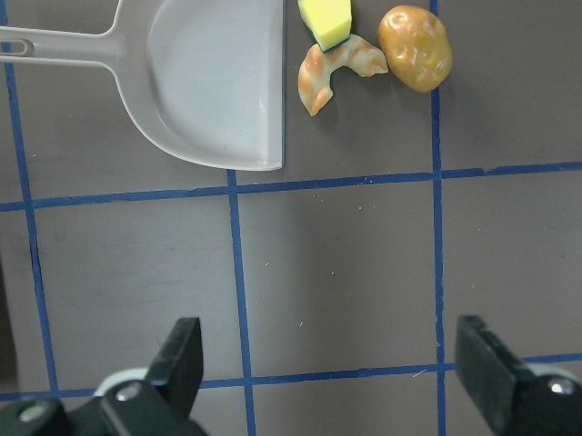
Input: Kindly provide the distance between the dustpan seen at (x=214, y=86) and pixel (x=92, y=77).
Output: 13.7cm.
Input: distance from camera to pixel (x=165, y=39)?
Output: 47.1cm.
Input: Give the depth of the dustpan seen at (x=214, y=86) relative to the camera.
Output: 47.9cm.
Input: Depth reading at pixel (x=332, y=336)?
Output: 52.0cm.
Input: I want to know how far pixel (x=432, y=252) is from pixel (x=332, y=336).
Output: 15.8cm.
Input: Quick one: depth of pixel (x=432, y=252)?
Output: 50.8cm.
